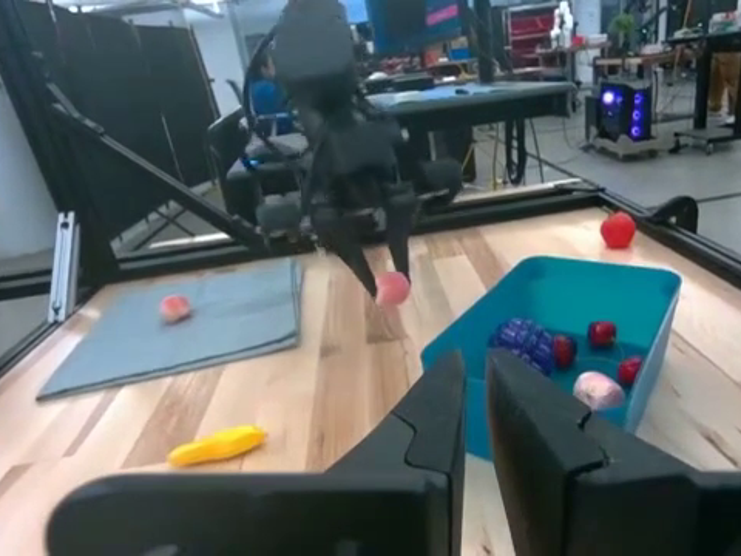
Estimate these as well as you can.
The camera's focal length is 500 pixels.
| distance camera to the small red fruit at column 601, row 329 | 404 mm. |
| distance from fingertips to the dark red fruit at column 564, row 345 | 296 mm. |
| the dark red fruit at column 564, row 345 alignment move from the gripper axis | Right by 96 mm, down by 127 mm. |
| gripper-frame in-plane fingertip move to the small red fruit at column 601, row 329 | Right by 131 mm, down by 124 mm. |
